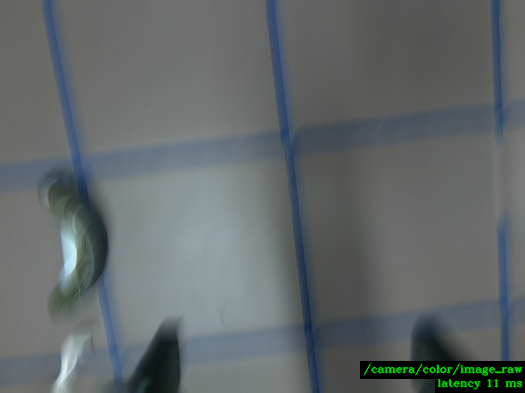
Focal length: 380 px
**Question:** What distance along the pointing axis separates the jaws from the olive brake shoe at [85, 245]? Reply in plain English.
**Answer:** It's 27 cm.

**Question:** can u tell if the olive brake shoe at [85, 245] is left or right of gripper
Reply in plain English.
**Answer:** Left, I think.

